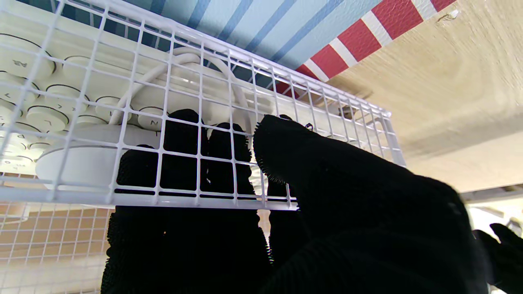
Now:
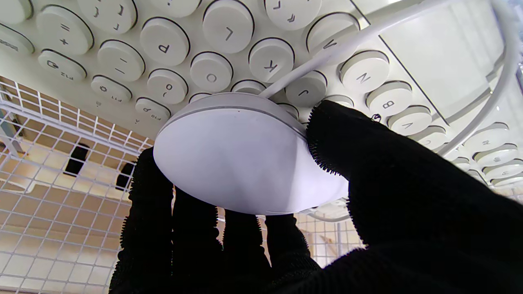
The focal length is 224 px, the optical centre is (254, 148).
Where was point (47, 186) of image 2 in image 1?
[37, 211]
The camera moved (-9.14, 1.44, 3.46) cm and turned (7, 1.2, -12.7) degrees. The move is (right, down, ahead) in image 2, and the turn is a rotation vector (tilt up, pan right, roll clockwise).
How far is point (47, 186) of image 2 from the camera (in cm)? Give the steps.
In image 1: (37, 211)
Lens distortion: small
Without the rotation = (37, 211) rotated by (-7, -1.2, 12.7) degrees = (9, 190)
Parallax in x = 9 - 47 = -38 px
Pixels from centre = 9 - 254 = -245 px
Depth = (focal length * move right - pixels from centre * move ahead) / parallax = (224 * (-9.14) - (-245) * 3.46) / (-38) = (-2047.36 - (-847.7)) / (-38) = -1199.66 / (-38) = 31.6 cm
